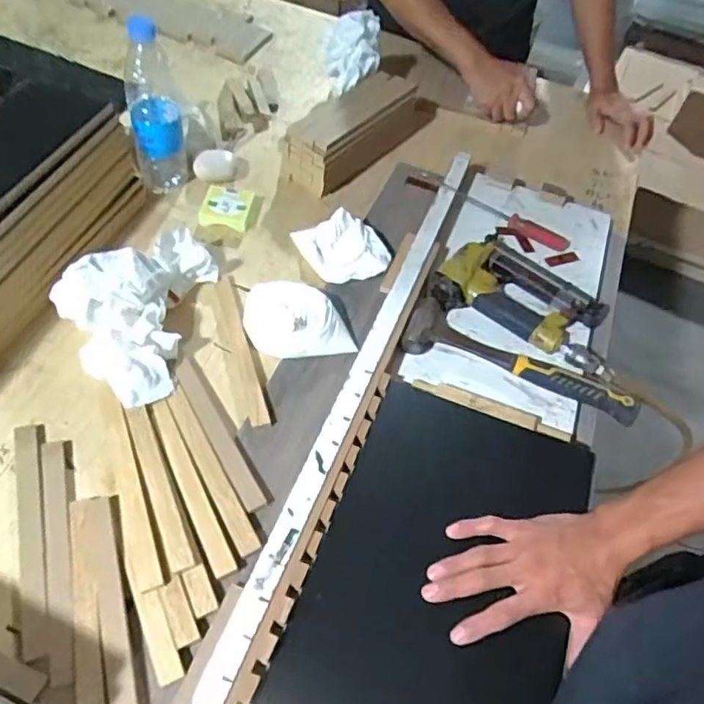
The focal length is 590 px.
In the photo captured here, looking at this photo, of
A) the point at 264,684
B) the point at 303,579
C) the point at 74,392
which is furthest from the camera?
the point at 74,392

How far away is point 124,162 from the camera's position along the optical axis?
0.807 m

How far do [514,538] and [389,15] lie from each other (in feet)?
3.140

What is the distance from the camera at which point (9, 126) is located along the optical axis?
0.855 m

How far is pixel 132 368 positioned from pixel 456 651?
424mm

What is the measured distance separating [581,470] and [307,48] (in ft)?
3.286

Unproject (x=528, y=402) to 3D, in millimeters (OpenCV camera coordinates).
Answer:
(202, 58, 663)

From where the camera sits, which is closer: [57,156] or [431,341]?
[431,341]

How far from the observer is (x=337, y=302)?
751mm

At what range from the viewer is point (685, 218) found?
1.908 metres

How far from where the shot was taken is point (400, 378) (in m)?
0.658

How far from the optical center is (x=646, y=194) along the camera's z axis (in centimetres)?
187.6

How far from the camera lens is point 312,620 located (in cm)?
48.2

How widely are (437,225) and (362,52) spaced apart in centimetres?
36.9

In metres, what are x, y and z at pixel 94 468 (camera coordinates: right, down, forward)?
(-0.258, 0.117, 0.588)

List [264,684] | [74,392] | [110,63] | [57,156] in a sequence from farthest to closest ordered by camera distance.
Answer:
[110,63] → [57,156] → [74,392] → [264,684]

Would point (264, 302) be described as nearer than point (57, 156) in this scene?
Yes

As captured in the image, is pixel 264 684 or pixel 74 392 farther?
pixel 74 392

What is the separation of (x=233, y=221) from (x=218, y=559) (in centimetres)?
46.9

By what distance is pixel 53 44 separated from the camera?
1080mm

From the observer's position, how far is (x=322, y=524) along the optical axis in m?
0.532

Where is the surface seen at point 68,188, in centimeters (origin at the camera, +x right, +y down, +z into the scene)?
(-37.9, -21.7, 80.9)

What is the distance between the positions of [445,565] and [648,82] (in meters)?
2.201
